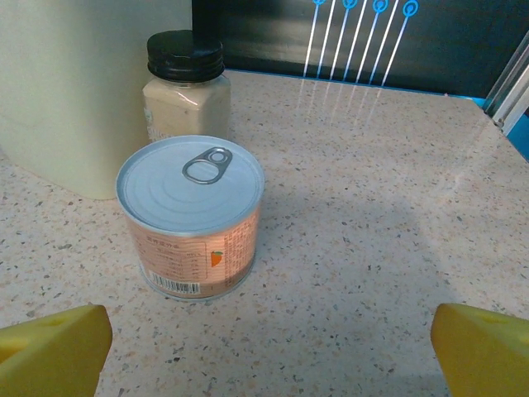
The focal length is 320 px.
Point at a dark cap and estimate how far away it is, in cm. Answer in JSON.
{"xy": [183, 55], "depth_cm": 16.8}
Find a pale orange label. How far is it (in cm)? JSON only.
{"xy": [202, 266], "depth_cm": 16.2}
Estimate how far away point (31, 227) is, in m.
0.21
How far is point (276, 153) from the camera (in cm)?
29.5
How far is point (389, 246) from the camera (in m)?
0.23
